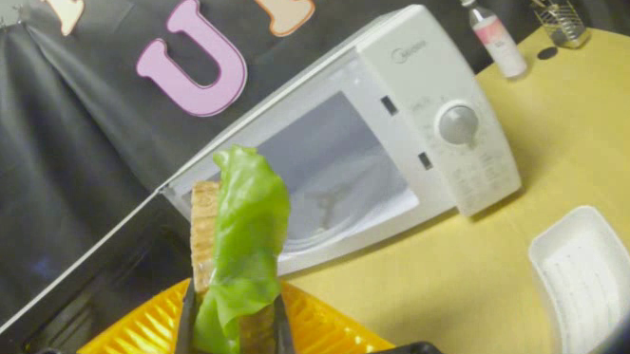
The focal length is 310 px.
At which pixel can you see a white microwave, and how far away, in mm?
(427,110), 278 mm

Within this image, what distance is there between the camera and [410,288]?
29.7 cm

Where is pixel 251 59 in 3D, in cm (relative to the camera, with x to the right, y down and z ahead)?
(-13.7, -31.1, 64.9)

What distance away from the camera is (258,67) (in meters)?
0.659

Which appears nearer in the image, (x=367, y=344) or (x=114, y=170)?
(x=367, y=344)

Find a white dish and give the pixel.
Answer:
(585, 277)

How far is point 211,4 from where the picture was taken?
576 mm

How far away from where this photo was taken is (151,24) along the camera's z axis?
2.032 ft

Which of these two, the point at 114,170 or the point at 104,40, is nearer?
the point at 104,40

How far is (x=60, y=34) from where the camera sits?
65.4cm

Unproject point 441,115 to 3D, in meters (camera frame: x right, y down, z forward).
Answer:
(0.128, -0.064, 0.277)

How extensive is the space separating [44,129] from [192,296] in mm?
1021

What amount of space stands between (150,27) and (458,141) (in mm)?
777

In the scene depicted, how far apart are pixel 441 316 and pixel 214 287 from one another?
0.233 m

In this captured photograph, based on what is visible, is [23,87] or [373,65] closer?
[373,65]

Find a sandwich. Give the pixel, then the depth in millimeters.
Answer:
(233, 252), 109 millimeters

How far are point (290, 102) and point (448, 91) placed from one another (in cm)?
16.5

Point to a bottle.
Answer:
(491, 36)

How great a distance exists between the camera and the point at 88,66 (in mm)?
710

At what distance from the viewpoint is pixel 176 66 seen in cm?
68.4

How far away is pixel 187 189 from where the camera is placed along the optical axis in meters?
0.380

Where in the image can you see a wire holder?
(561, 21)
